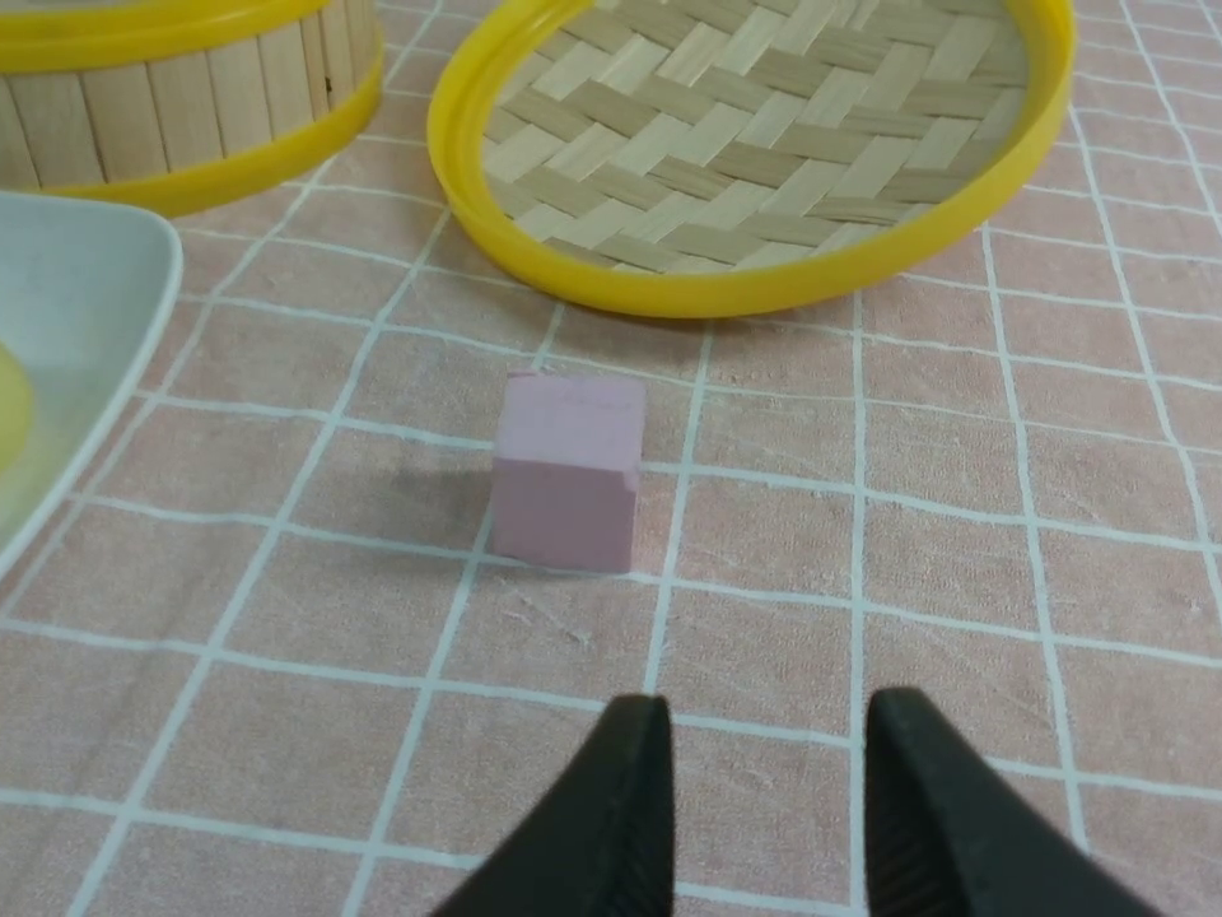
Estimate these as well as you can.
Which half, top or bottom, does the steamer basket at (150,103) occupy after the frame is given a three-quarter turn clockwise? -> Bottom
To hold on to the part of the plate at (54,269) with a single half-width crop, which side should I cut away, right or left? -> Right
To look directly at the plate at (54,269), should a person sharing the camera's viewpoint turn left or right? -> Left
